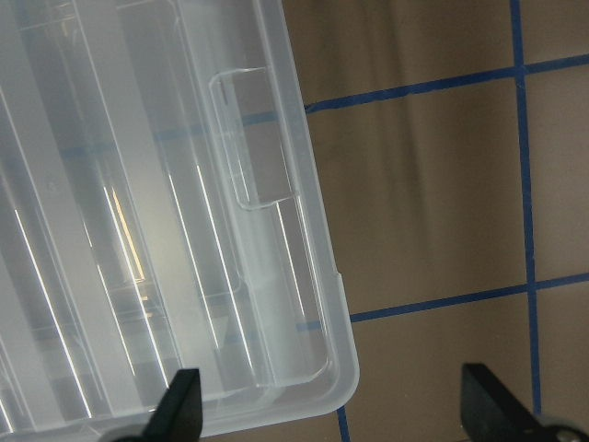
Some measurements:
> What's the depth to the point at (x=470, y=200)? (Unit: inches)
It's 18.4 inches away.
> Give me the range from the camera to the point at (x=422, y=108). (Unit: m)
0.445 meters, roughly.
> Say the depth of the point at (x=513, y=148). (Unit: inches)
Estimated at 18.0 inches.
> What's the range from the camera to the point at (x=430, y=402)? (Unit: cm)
Close to 52.4 centimeters.
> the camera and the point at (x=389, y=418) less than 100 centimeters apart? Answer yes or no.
Yes.
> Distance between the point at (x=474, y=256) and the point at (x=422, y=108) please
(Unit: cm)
Best guess: 17.6 centimeters.
